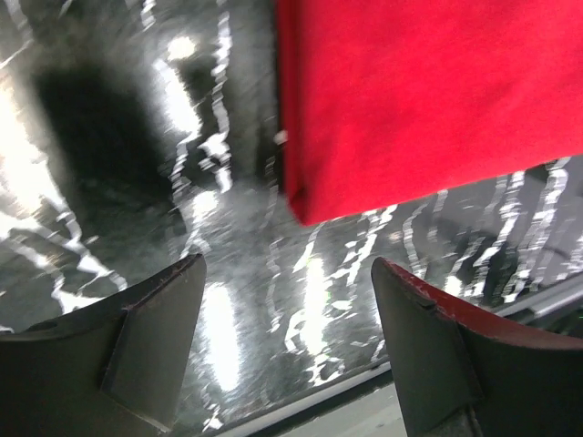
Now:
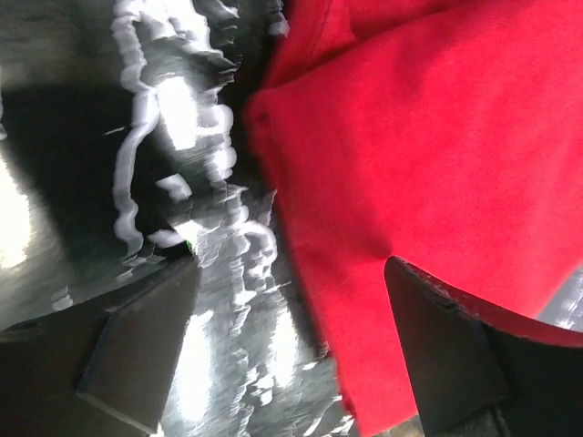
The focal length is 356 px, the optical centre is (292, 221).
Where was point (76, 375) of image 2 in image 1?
on the gripper
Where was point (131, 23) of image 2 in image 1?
out of view
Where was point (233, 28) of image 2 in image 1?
out of view
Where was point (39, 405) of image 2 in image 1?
on the gripper
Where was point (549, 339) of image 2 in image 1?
on the gripper
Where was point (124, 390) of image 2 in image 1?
on the gripper
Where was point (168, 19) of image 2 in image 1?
out of view
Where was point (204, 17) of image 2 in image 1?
out of view
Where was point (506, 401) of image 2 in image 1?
on the gripper
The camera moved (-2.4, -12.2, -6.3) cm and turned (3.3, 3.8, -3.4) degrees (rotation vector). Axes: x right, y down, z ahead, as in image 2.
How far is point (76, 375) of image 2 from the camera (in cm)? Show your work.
In image 1: it moves with the camera, so can't triangulate
Estimated depth ≈ 7.0 cm
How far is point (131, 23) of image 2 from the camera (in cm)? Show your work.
In image 1: out of view, so can't triangulate
Estimated depth ≈ 10.5 cm
